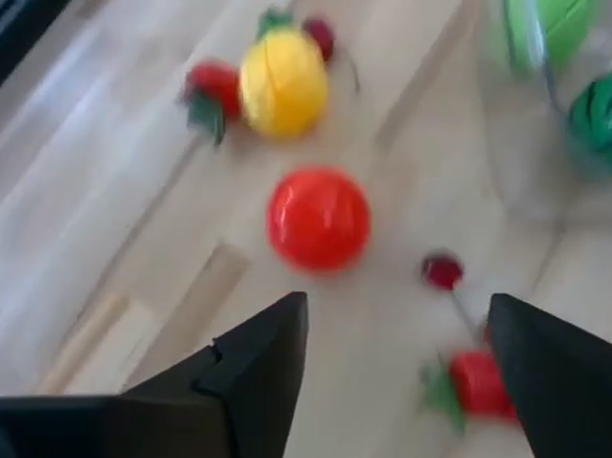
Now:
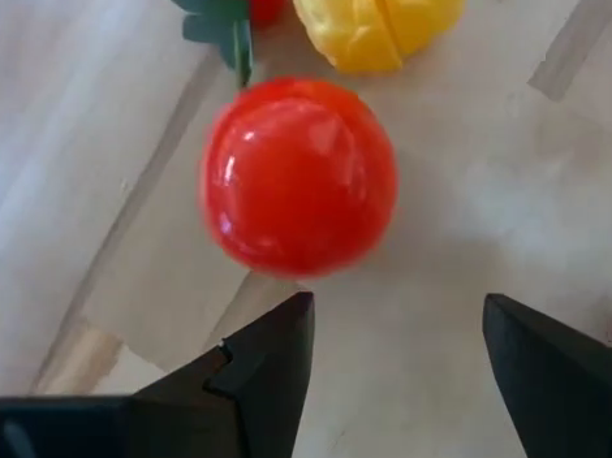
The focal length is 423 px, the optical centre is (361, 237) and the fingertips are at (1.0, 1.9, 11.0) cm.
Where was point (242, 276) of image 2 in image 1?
[213, 250]
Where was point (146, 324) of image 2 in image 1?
[150, 285]
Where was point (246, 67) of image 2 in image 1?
[219, 135]
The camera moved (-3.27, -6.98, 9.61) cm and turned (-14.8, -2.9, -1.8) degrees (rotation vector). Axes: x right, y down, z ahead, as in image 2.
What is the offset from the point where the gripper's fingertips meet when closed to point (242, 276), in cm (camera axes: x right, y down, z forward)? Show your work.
In image 1: (213, 250)
Lens distortion: small
Corrected for the turn = (213, 250) rotated by (14.8, 2.9, 1.8) degrees = (234, 135)
Parallax in y = 135 - 276 = -141 px
Pixels from centre = 135 - 237 = -102 px
Depth = (focal length * move down - pixels from centre * move ahead) / parallax = (423 * (-6.98) - (-102) * 9.61) / (-141) = (-2952.54 - (-980.22)) / (-141) = -1972.32 / (-141) = 14.0 cm
Right of the camera = (x - centre x) * depth / focal length = (242 - 361) * 14.0 / 423 = -3.9 cm
Down from the camera = (y - centre y) * depth / focal length = (276 - 237) * 14.0 / 423 = 1.3 cm
From the fingertips = (right, down, depth) - fingertips = (-3.9, 1.3, 14.0) - (1.0, 1.9, 11.0) = (-4.9, -0.6, 3.0) cm
Between the fingers? no
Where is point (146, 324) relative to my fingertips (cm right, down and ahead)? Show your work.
In image 1: (150, 285)
Lens distortion: small
Corrected for the turn = (150, 285) rotated by (14.8, 2.9, 1.8) degrees = (175, 169)
Parallax in y = 169 - 324 = -155 px
Pixels from centre = 169 - 237 = -68 px
Depth = (focal length * move down - pixels from centre * move ahead) / parallax = (423 * (-6.98) - (-68) * 9.61) / (-155) = (-2952.54 - (-653.48)) / (-155) = -2299.06 / (-155) = 14.8 cm
Right of the camera = (x - centre x) * depth / focal length = (146 - 361) * 14.8 / 423 = -7.5 cm
Down from the camera = (y - centre y) * depth / focal length = (324 - 237) * 14.8 / 423 = 3.0 cm
From the fingertips = (right, down, depth) - fingertips = (-7.5, 3.0, 14.8) - (1.0, 1.9, 11.0) = (-8.5, 1.1, 3.8) cm
Between the fingers? no
